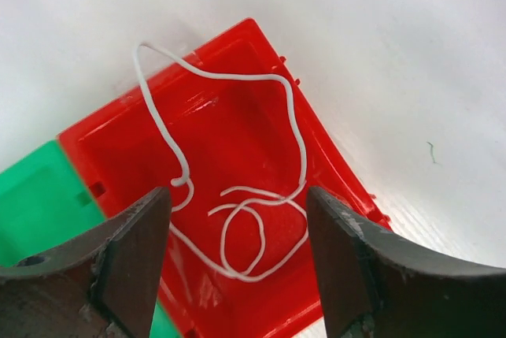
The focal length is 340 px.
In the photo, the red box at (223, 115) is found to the left of the gripper.
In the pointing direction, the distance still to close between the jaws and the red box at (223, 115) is 95 mm.
